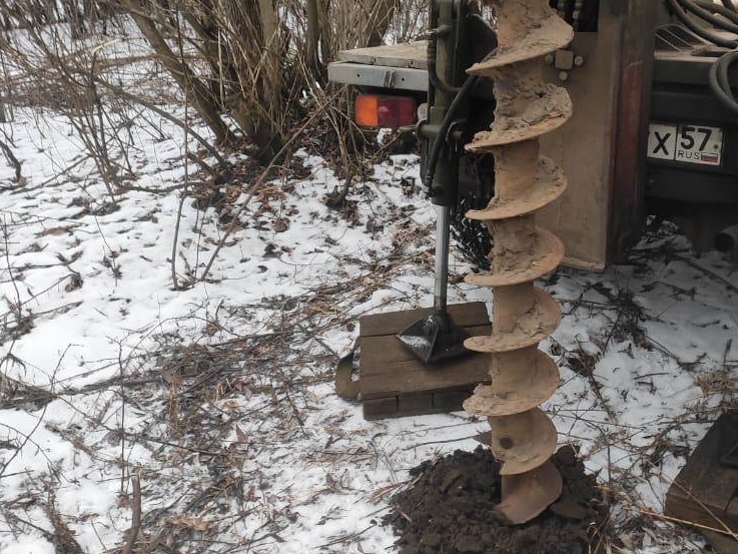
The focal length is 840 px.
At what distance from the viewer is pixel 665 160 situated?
261 cm

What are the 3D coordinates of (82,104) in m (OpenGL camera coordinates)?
(-1.80, 1.09, -5.39)

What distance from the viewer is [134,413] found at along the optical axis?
3.15m

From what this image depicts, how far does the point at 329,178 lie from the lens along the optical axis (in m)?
5.29

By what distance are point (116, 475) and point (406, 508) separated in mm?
973

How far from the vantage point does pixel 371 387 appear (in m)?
2.98

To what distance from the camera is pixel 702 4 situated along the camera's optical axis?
2955 millimetres

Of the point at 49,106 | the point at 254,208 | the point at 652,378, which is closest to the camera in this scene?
the point at 652,378

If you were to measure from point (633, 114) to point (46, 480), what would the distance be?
217 cm

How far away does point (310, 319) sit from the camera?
377 cm

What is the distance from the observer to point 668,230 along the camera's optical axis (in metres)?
4.07

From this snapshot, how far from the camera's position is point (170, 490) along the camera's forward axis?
2.76 m

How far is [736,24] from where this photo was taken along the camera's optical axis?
2.80 meters

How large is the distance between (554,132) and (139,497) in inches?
67.2

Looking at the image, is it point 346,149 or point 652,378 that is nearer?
point 652,378

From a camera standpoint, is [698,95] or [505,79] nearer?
[505,79]

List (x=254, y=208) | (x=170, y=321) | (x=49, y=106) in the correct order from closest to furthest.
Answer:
(x=170, y=321) < (x=254, y=208) < (x=49, y=106)

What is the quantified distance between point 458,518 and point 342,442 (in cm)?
67

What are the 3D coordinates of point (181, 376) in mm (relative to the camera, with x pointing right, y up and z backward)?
(-723, -380, -3378)

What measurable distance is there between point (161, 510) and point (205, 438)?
0.37 metres

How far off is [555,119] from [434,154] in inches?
35.4

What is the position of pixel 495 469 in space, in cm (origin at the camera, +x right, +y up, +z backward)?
(37, -55, -247)

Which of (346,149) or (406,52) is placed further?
(346,149)
